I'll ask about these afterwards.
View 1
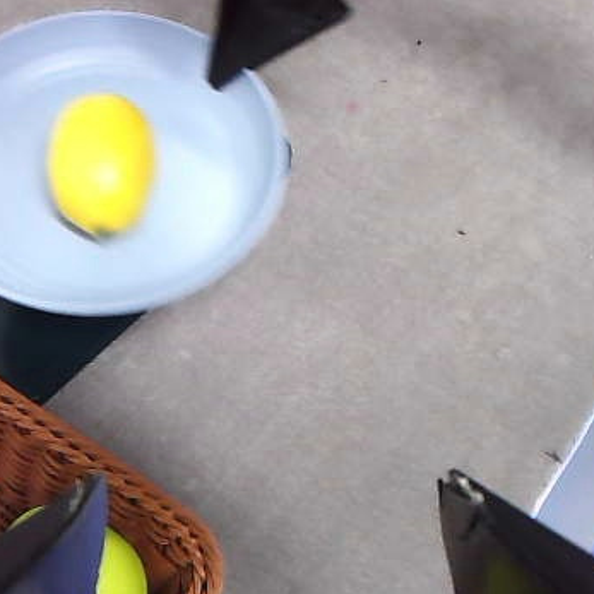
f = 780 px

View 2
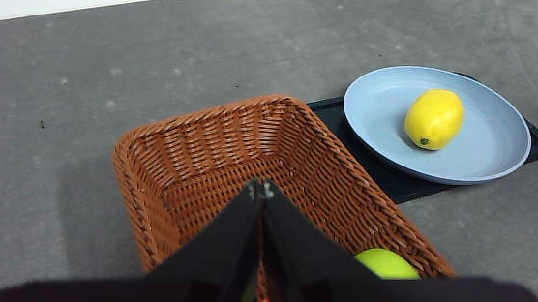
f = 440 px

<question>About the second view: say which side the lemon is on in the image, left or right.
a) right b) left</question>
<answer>a</answer>
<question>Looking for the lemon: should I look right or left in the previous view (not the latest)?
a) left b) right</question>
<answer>a</answer>
